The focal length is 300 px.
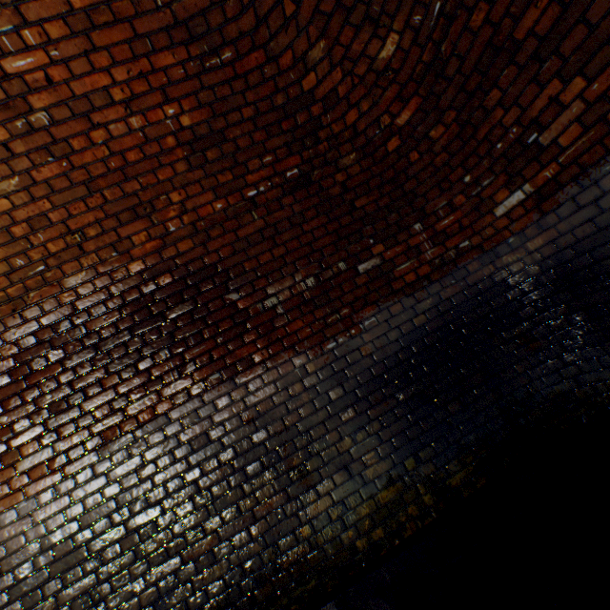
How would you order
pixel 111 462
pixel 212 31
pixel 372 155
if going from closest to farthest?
1. pixel 212 31
2. pixel 111 462
3. pixel 372 155

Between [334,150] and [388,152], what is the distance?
1.63 ft

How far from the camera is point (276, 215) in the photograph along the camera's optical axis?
8.84 ft

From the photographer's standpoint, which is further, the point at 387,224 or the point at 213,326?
the point at 387,224

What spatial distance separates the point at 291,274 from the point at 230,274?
0.52 meters

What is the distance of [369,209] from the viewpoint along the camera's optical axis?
2.85m

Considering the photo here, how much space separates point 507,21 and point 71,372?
3812mm

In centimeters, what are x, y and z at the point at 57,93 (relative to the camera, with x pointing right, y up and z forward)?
(-163, 139, 200)

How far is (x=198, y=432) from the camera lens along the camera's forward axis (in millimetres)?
2371

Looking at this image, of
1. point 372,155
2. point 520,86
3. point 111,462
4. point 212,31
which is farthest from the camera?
point 372,155

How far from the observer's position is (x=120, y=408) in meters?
2.37

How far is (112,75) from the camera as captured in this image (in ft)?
6.77

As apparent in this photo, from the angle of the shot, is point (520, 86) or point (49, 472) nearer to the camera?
point (520, 86)

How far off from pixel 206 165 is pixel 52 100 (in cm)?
100

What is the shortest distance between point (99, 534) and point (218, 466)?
91cm

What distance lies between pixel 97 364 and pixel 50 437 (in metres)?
0.60

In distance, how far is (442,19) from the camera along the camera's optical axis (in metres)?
2.03

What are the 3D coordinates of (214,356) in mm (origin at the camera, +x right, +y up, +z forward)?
(-739, -426, 2502)

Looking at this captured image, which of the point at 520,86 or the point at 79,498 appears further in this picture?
the point at 79,498

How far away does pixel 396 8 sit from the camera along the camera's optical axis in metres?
2.09

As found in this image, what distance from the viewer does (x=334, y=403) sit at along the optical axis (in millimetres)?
2480

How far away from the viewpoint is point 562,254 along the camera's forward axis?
229 centimetres

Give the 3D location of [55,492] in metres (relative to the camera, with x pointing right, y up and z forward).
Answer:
(-1.81, -1.36, 2.22)
